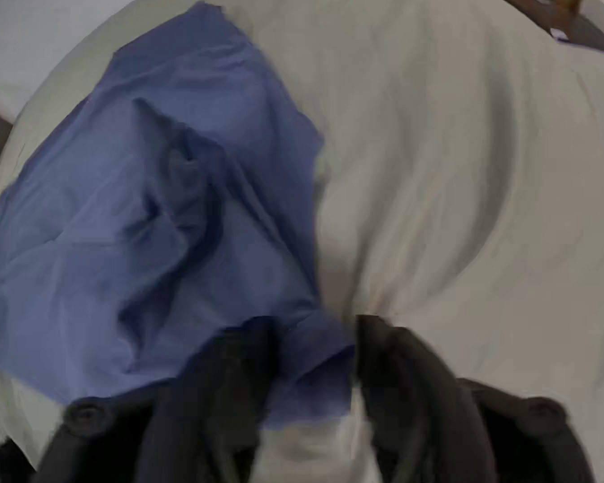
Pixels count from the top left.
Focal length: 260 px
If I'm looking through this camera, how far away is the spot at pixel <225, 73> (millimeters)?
163 mm.
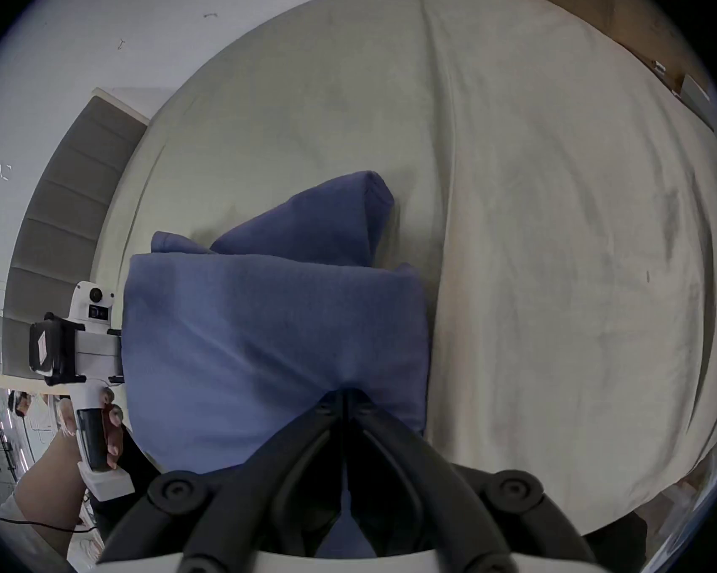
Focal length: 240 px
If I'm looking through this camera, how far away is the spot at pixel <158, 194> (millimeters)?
255 mm.
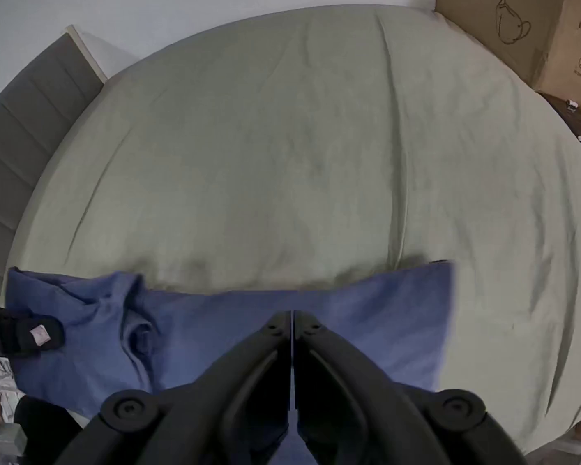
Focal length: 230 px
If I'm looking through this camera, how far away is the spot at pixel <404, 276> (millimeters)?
171 mm.
